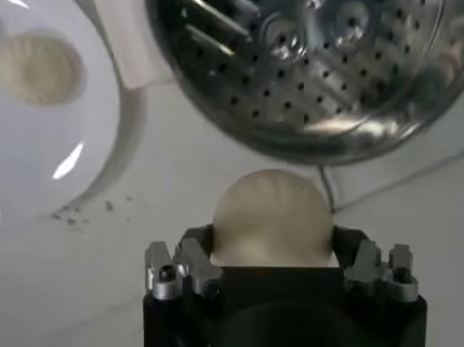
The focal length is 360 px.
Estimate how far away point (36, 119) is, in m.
0.439
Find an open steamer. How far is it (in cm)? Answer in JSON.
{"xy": [340, 48], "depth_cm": 34.0}
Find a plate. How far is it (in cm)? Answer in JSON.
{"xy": [25, 167], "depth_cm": 45.1}
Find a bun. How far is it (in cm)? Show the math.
Pixel: (270, 217)
Opposite edges: (213, 217), (332, 217)
Size in the image = 332 − 213 = 119 px
Actual size ≈ 7.9 cm
Depth = focal length × actual size / size in the image = 360 × 7.9 / 119 = 23.9 cm
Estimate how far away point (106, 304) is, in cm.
52.8
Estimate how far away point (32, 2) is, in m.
0.396
